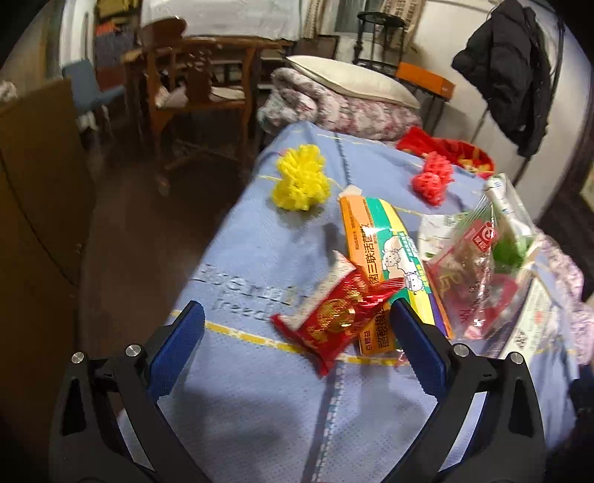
Looking at this photo, what's the depth of point (274, 130)? Answer in a sentence.
It's 39.5 inches away.
Looking at this photo, what's the depth of point (174, 186)? Answer in a sentence.
It's 38.8 inches away.
Looking at this photo, what's the depth of point (354, 419)? Answer in a sentence.
It's 3.5 inches away.
Looking at this photo, what's the depth of point (444, 103)? Answer in a sentence.
It's 44.8 inches away.
Looking at this photo, what's the depth of point (478, 245)? Answer in a sentence.
It's 4.2 inches away.
Looking at this photo, what's the depth of point (294, 143)? Answer in a sentence.
It's 11.5 inches away.
Guess how far point (163, 247) is from the lens. Tell me briefly.
Approximately 29.3 inches.
